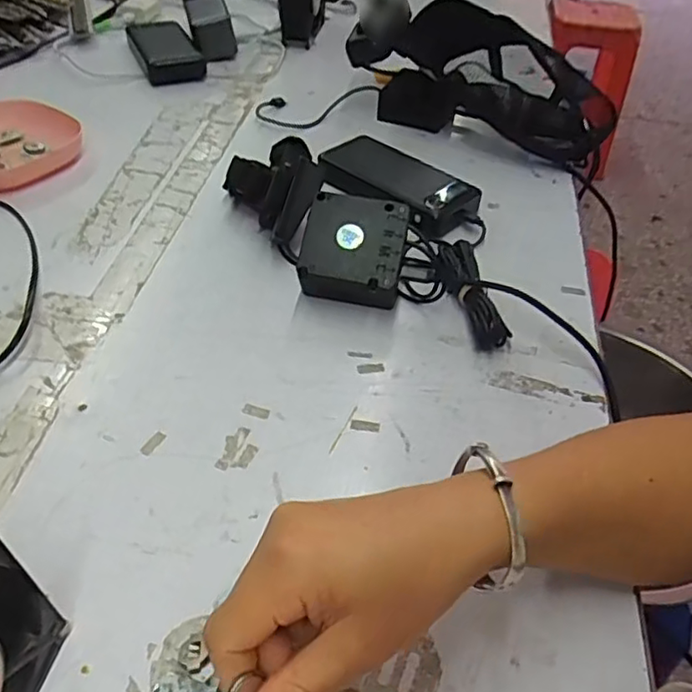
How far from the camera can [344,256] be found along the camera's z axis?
47.4cm

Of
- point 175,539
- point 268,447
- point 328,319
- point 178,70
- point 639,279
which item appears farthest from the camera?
point 639,279

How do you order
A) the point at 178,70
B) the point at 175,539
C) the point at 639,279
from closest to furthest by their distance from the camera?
the point at 175,539
the point at 178,70
the point at 639,279

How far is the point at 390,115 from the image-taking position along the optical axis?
75.8cm

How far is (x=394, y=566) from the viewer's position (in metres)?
0.238

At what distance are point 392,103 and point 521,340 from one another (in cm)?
40.4

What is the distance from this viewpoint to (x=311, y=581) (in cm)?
22.7

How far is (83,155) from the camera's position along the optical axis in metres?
0.655

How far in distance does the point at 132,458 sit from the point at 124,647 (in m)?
0.122

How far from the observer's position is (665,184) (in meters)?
2.141

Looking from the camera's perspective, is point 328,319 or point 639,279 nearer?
point 328,319

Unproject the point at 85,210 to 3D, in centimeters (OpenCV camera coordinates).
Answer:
(-24.7, -12.8, 59.1)

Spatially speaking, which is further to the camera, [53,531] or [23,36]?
[23,36]

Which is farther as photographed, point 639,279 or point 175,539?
point 639,279

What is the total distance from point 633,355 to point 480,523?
24.68 inches

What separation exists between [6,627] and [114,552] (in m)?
0.069

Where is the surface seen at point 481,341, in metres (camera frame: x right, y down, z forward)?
(0.104, -0.003, 0.472)

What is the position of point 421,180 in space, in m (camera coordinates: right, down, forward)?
(0.073, -0.158, 0.608)

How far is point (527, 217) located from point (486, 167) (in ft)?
0.334

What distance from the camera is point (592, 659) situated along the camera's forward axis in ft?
1.010

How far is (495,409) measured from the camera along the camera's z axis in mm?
429

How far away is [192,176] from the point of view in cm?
64.5

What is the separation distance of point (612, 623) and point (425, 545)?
0.155 metres
